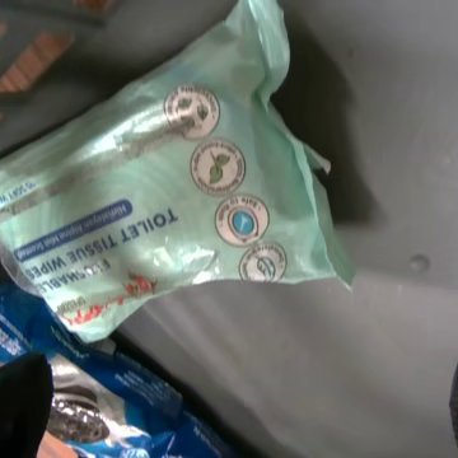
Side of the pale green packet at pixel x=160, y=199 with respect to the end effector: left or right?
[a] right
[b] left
[b]
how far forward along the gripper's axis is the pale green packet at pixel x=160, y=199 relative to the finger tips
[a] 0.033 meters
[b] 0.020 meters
[a]
